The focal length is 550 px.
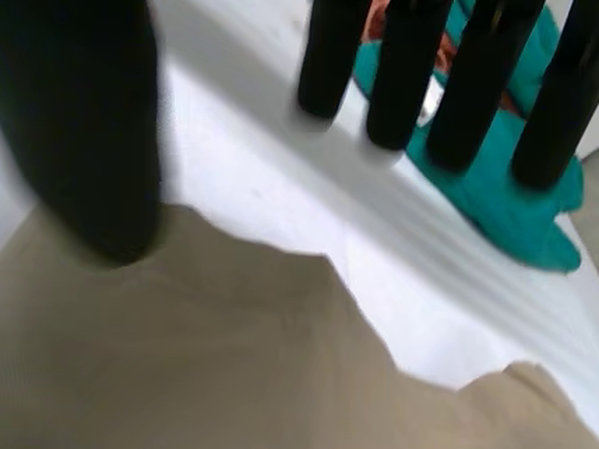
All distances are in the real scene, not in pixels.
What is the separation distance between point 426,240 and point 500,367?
9.4cm

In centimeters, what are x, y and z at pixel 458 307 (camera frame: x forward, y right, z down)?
(34.2, 10.1, 5.3)

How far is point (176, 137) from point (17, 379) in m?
0.14

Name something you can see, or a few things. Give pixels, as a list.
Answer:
- tan cloth (249, 439)

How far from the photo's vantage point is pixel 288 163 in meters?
0.30

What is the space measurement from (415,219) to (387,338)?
12.9cm

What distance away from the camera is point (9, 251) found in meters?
0.15

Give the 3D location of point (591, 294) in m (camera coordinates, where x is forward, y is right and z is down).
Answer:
(0.631, 0.350, 0.084)

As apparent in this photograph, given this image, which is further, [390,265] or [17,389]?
[390,265]

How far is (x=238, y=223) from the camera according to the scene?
241 millimetres

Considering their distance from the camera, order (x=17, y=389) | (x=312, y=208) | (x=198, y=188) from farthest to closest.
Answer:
(x=312, y=208) > (x=198, y=188) > (x=17, y=389)

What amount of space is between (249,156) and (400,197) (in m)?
0.14

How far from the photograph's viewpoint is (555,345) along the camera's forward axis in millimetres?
429

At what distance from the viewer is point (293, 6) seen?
45.3 centimetres

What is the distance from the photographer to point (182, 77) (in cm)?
28.1

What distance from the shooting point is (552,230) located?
1.635 feet

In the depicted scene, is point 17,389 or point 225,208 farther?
point 225,208

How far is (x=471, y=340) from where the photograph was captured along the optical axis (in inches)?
12.89
